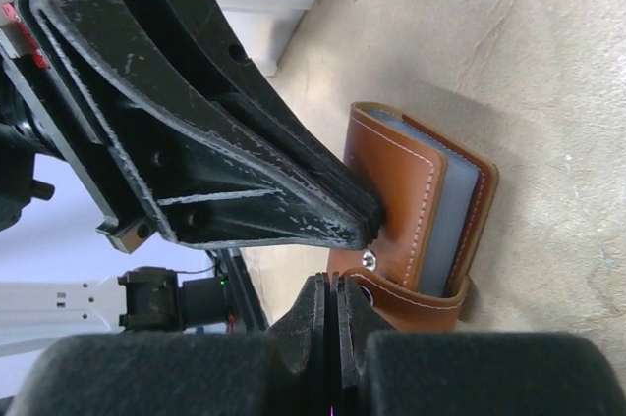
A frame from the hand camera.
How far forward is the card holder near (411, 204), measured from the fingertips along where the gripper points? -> 9 mm
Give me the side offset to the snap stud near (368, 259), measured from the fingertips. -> 13 mm to the right
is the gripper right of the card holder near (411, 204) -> no
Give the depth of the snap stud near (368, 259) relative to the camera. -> 162 mm
